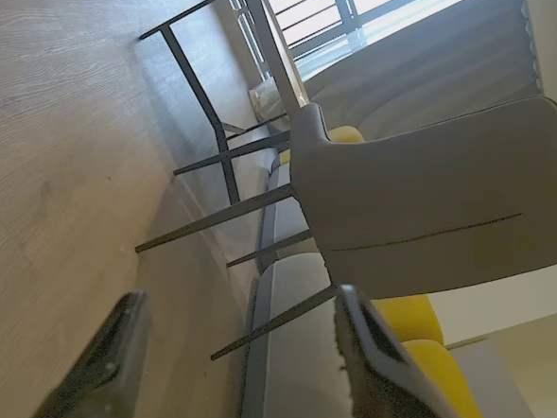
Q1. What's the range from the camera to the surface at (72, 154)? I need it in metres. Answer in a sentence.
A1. That's 1.01 m.

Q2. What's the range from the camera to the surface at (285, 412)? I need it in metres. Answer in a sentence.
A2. That's 1.16 m.

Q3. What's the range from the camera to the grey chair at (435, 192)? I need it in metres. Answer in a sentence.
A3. That's 0.98 m.

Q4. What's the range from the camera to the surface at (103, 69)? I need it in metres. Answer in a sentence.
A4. That's 1.34 m.

